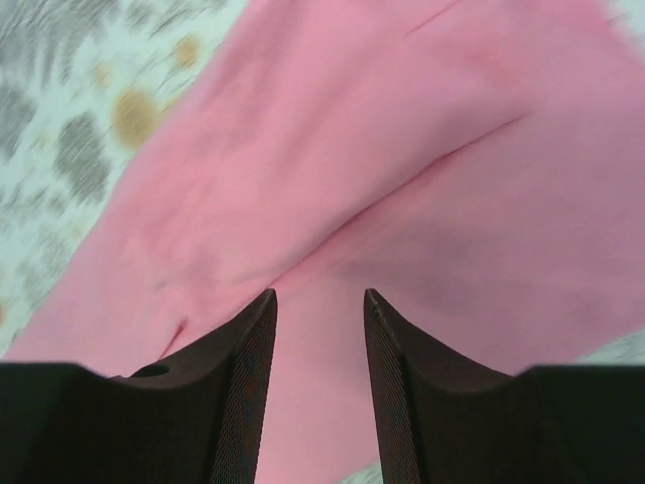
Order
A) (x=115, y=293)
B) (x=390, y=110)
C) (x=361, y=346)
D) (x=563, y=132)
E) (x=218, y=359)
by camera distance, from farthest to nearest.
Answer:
1. (x=115, y=293)
2. (x=361, y=346)
3. (x=390, y=110)
4. (x=563, y=132)
5. (x=218, y=359)

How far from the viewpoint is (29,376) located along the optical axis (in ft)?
0.111

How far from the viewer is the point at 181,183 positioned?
23.8cm

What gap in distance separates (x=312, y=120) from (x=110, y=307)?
0.204 metres

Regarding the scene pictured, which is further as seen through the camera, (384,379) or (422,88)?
(422,88)

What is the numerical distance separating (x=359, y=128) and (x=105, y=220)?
0.192 meters

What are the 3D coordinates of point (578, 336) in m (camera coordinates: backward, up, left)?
(-0.165, -0.038, -0.108)

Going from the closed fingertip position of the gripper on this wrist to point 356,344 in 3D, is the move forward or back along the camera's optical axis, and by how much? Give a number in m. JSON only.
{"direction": "forward", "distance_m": 0.059}

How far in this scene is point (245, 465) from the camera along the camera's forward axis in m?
0.090

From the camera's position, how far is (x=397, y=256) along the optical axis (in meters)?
0.191

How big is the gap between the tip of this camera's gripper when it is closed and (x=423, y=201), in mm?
70

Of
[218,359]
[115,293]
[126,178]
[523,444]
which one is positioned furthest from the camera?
[115,293]

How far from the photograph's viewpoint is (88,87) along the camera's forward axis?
257 mm

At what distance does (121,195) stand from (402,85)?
0.193m

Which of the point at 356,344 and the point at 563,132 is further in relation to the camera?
the point at 356,344

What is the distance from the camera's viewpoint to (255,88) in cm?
20.7

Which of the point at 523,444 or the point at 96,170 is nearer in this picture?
the point at 523,444

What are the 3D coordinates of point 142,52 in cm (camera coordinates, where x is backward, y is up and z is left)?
(-23.4, 11.5, 10.8)

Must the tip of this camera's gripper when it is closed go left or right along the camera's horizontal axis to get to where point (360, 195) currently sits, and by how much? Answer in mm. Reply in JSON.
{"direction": "right", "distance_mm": 20}

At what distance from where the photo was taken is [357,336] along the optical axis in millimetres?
208

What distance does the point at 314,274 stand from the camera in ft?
0.694

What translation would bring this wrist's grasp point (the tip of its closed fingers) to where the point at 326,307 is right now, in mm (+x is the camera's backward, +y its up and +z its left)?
(-63, -13, -3)

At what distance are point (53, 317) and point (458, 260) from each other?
1.036ft

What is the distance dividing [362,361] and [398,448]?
0.132m

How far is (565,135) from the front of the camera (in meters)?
0.155

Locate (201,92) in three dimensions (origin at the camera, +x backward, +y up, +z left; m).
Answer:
(-0.221, 0.087, 0.068)

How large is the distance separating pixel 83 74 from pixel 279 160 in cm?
15.9
